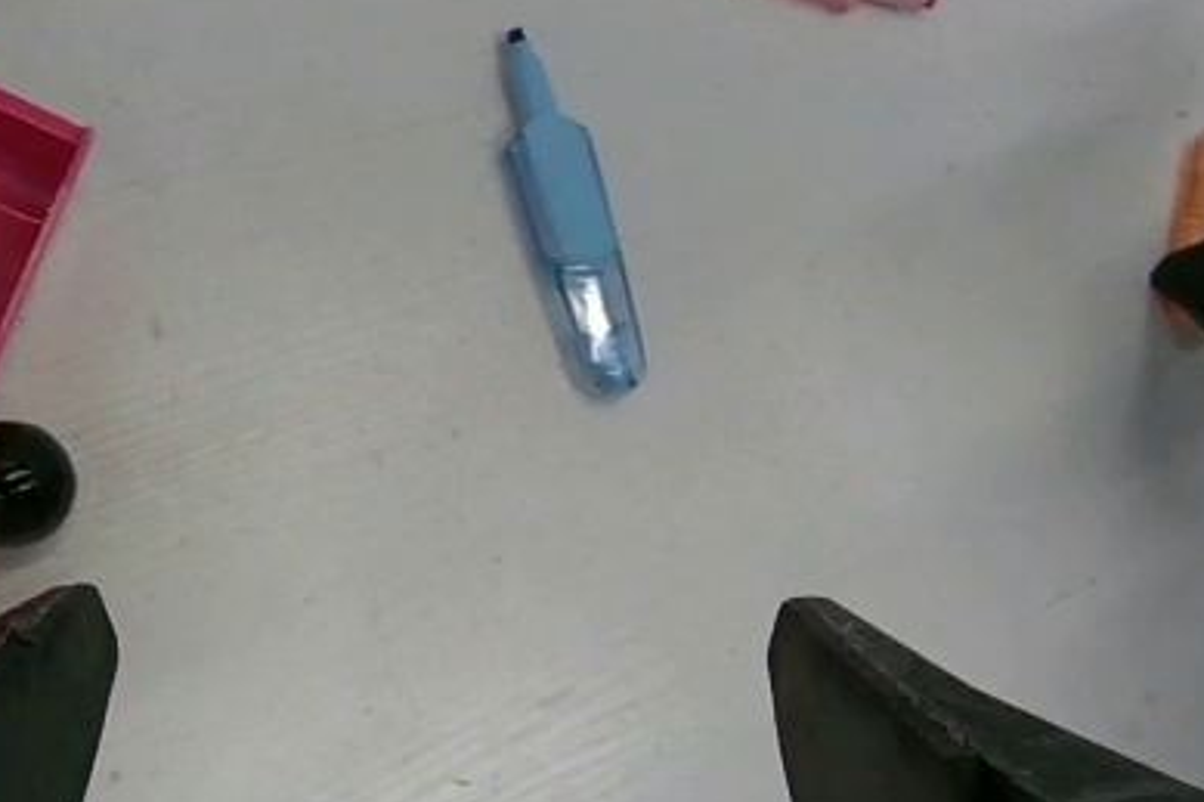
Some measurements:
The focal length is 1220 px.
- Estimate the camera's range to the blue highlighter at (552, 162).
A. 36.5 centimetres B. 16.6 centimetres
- A
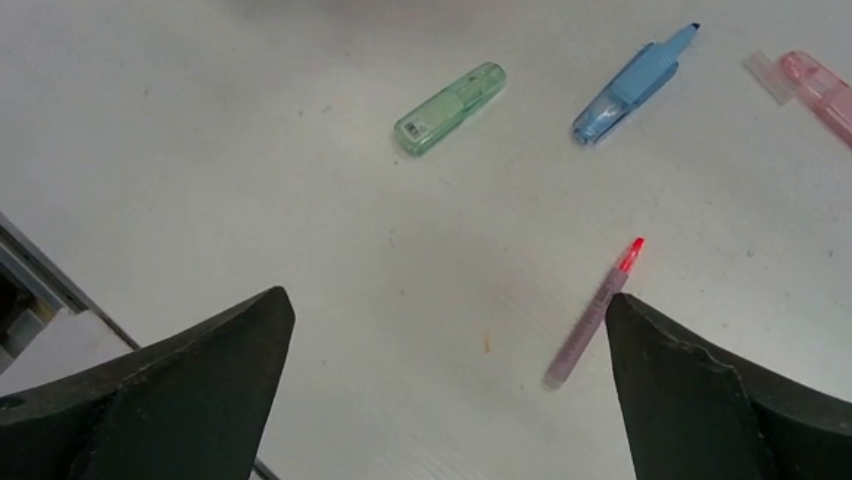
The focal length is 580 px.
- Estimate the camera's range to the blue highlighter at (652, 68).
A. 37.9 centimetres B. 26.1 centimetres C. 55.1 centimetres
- A
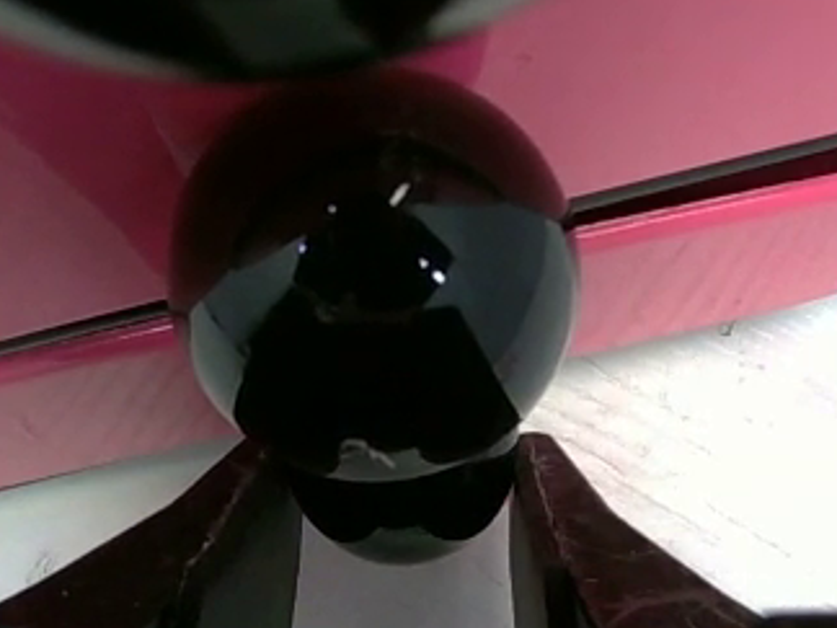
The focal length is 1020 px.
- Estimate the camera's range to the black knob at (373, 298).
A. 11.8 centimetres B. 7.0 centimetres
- B
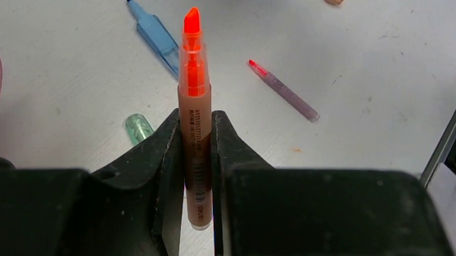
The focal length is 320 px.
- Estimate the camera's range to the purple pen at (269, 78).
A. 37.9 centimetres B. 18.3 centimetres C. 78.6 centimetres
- A
